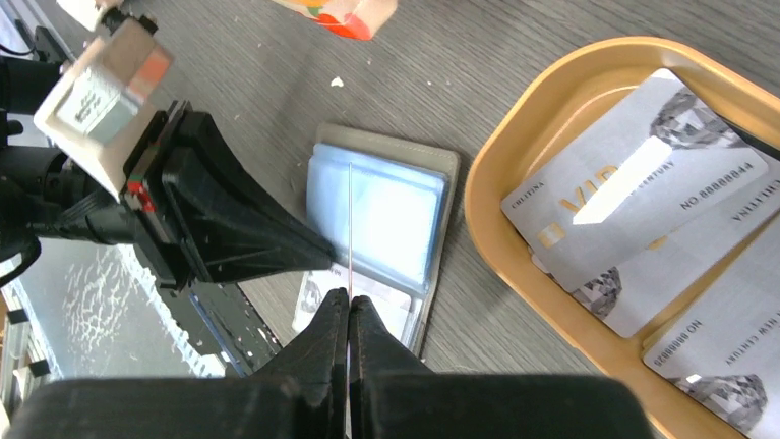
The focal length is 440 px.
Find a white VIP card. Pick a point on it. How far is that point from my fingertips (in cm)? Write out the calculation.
Where the fingertips would meet: at (349, 303), depth: about 14.9 cm
White VIP card: at (659, 162), depth: about 17.3 cm
Forward = object depth - fingertip depth = 17.3 - 14.9 = 2.4 cm
Right of the fingertips: about 12.3 cm
Down from the fingertips: about -5.3 cm
Distance = sqrt(forward^2 + right^2 + down^2) = sqrt(2.4^2 + 12.3^2 + (-5.3)^2) = 13.6 cm
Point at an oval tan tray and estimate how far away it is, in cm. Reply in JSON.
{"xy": [593, 76], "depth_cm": 18.3}
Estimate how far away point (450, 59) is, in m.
0.233
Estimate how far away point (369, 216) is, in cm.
26.8
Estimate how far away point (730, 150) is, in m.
0.160
